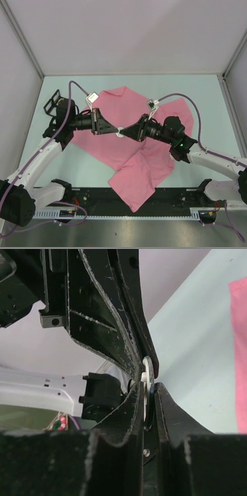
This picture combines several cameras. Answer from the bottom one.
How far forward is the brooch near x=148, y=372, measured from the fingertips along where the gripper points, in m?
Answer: 0.005 m
